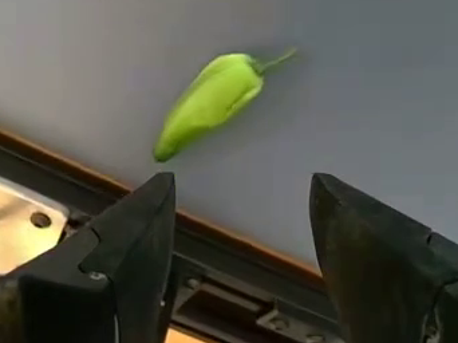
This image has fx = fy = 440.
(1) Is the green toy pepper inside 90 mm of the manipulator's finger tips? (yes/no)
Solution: Yes.
